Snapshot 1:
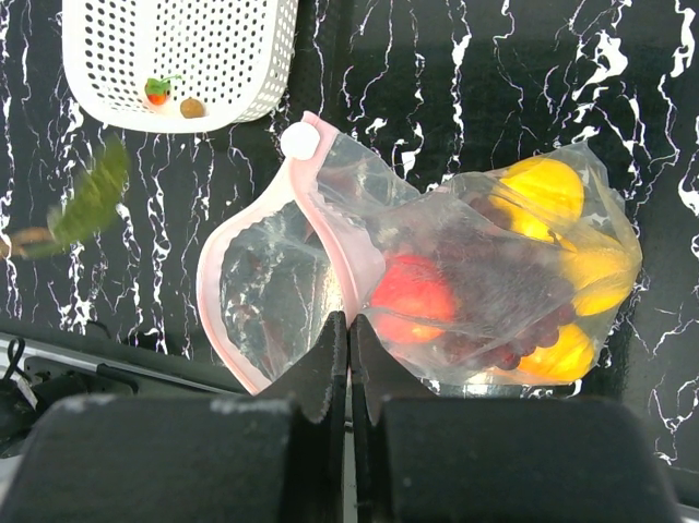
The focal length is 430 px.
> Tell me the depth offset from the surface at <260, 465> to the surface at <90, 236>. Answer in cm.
~52.7 centimeters
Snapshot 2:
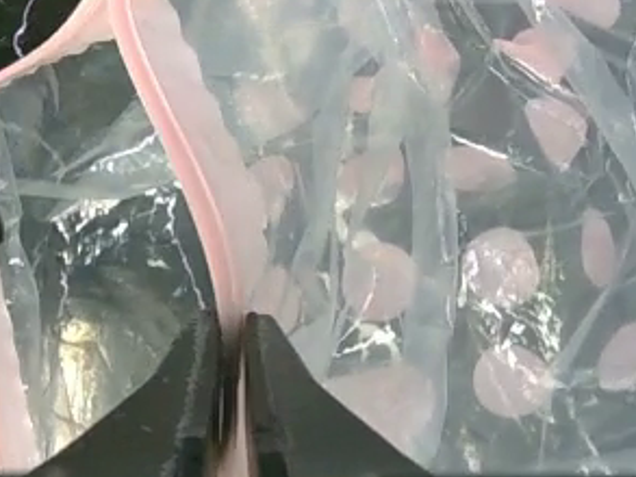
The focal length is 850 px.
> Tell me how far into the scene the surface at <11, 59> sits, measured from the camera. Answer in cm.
~34.7 centimeters
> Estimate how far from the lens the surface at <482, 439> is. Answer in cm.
~31.6 centimeters
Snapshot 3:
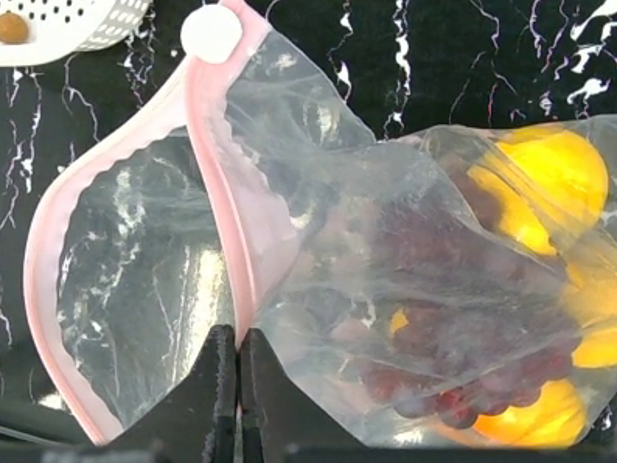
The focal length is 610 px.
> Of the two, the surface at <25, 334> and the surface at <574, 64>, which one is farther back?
The surface at <25, 334>
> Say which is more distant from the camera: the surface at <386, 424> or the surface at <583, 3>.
The surface at <583, 3>
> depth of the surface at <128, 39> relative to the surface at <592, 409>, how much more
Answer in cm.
~6.7 centimeters
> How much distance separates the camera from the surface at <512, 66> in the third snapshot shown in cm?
~39.2 centimeters
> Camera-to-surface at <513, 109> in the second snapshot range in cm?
~31.3 centimeters
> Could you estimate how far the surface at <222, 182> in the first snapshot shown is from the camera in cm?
~48.8 centimeters
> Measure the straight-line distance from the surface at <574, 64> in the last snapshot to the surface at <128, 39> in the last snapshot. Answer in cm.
~29.8 centimeters
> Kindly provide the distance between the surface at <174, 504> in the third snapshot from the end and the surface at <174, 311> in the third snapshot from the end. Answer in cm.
~54.2 centimeters
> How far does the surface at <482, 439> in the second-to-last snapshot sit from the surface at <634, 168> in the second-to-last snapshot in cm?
~11.2 centimeters
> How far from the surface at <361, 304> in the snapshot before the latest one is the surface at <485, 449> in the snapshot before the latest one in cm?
~7.1 centimeters
